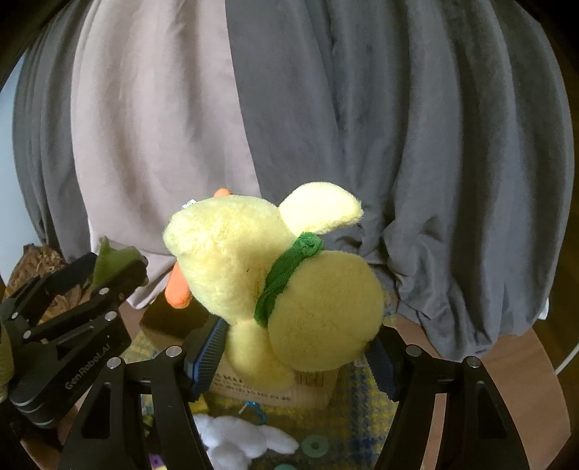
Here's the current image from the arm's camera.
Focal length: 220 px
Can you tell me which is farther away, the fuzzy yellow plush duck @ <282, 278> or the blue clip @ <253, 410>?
The blue clip
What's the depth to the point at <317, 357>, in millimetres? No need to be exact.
Roughly 85 mm
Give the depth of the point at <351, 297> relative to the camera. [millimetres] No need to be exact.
Roughly 84 mm
